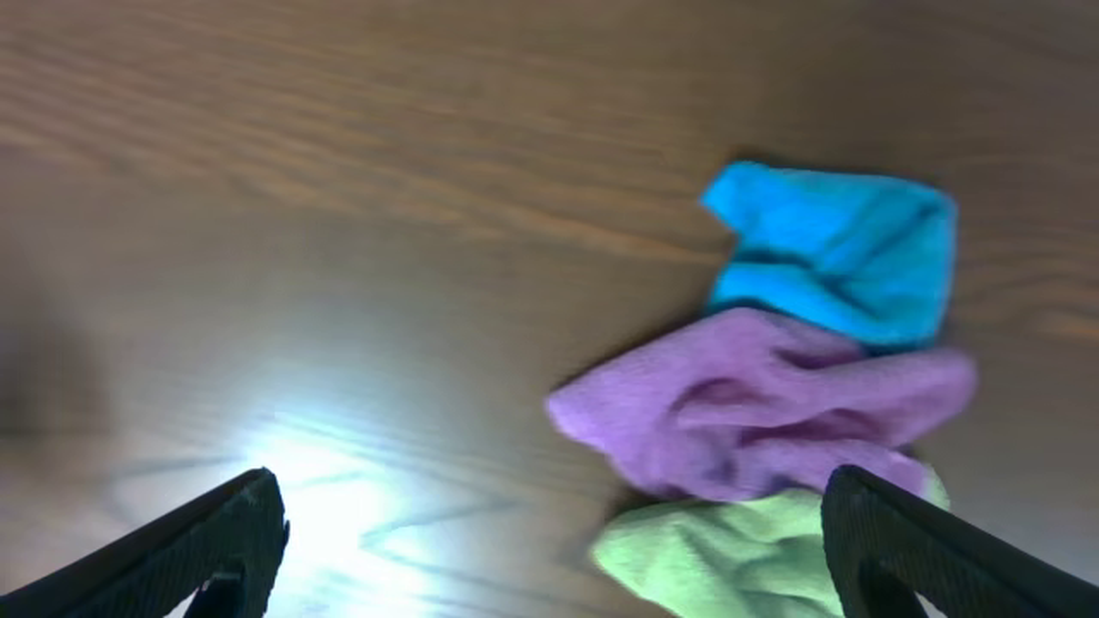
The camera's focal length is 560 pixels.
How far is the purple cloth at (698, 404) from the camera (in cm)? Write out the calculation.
True size ~ 26.7 cm
Opposite edges: (546, 404), (965, 404)
Size in pixels = 965 - 546 = 419 px
Distance = focal length * true size / size in pixels = 560 * 26.7 / 419 = 35.7 cm
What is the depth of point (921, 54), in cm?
39.1
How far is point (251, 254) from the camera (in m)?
0.384
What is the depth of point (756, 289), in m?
0.352
